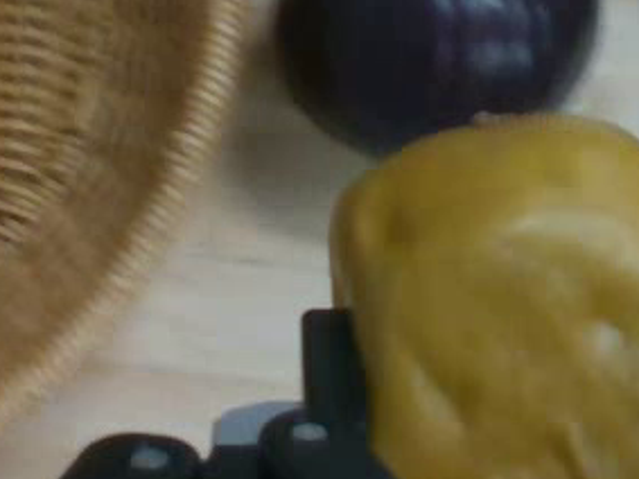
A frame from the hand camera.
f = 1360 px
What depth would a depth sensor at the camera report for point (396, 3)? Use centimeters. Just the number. 31.2
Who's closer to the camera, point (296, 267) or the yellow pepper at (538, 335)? yellow pepper at (538, 335)
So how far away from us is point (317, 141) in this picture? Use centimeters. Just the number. 38.1
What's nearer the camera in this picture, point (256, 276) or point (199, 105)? point (199, 105)
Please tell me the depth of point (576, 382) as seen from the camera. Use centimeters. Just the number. 15.3
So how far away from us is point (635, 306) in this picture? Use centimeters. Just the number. 15.6
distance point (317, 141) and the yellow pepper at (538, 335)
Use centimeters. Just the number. 23.0
